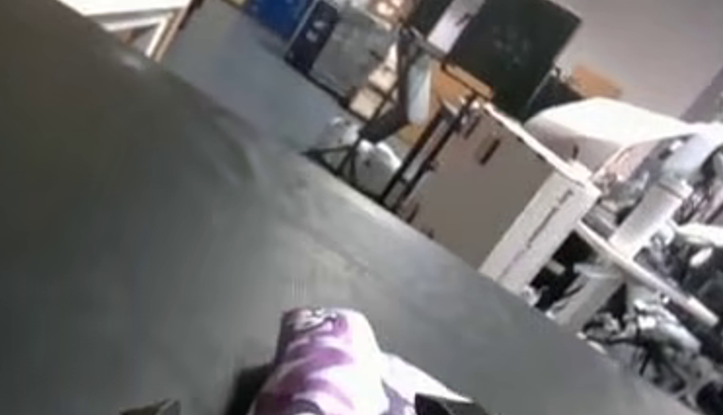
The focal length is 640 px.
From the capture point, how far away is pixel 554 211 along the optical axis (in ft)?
4.524

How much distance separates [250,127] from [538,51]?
1.852m

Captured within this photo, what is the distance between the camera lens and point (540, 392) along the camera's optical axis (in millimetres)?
478

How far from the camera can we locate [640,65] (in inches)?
264.79

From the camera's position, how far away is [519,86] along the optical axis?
227.7 centimetres

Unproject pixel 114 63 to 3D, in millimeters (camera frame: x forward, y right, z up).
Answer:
(517, -205, 119)

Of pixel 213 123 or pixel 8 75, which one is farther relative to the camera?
pixel 213 123

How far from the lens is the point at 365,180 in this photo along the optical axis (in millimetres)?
3894

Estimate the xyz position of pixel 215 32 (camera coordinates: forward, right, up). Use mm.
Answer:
(5615, -1294, 1531)

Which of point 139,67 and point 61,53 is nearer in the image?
point 61,53

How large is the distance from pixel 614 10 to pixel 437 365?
6960mm

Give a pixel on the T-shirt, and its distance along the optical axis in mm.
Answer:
(324, 367), 222 mm

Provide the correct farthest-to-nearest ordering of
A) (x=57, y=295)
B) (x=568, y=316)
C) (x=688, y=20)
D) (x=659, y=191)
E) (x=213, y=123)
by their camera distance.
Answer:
(x=688, y=20)
(x=568, y=316)
(x=659, y=191)
(x=213, y=123)
(x=57, y=295)

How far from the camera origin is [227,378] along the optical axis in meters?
0.263

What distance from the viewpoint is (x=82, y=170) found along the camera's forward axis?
33.9 cm

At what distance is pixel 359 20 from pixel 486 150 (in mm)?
4929

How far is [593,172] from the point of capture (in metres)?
2.542

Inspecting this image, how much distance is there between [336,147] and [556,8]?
1.853m
